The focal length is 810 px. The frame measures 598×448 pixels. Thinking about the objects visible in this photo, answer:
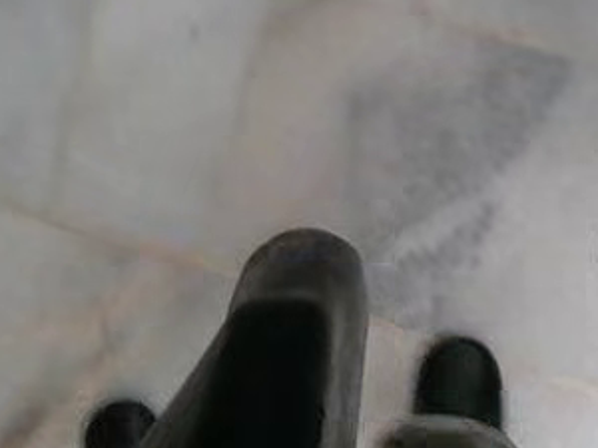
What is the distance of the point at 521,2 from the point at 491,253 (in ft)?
0.693

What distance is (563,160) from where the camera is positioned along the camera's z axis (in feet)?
2.088

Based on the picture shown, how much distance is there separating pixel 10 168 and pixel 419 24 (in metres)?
0.376

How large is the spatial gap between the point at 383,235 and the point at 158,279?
19.4cm

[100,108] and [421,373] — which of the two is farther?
[100,108]

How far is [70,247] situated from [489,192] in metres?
0.359

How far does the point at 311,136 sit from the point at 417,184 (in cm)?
9.8

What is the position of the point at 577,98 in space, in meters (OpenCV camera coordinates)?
(0.230, -0.103, 0.638)

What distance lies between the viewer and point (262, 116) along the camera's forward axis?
0.688 meters

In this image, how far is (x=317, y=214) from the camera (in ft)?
2.205

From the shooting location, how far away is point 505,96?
64.9cm

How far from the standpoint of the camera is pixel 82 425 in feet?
2.295

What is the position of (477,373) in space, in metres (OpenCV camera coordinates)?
(0.142, 0.119, 0.621)

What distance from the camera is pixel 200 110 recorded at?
69.9cm

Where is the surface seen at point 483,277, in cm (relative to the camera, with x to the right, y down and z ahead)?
(15.2, 4.5, 64.2)

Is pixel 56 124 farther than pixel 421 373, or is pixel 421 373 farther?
pixel 56 124

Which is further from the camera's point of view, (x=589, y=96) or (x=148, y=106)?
(x=148, y=106)

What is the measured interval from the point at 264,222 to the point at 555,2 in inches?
11.97

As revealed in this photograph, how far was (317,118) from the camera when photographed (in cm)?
67.8

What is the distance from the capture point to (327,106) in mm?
677

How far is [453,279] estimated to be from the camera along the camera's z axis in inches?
25.46
